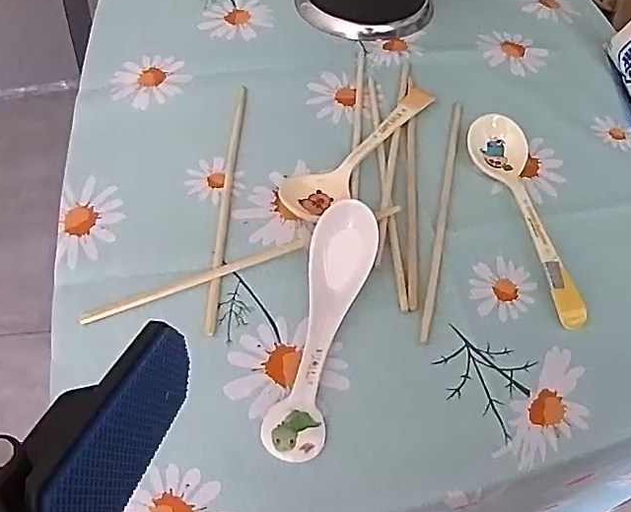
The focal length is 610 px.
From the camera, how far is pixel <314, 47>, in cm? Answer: 46.2 cm
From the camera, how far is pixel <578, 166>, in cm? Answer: 39.6 cm
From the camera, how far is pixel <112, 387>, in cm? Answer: 9.6 cm
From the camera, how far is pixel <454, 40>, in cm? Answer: 47.3 cm
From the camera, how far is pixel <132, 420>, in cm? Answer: 9.9 cm
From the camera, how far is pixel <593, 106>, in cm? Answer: 43.1 cm
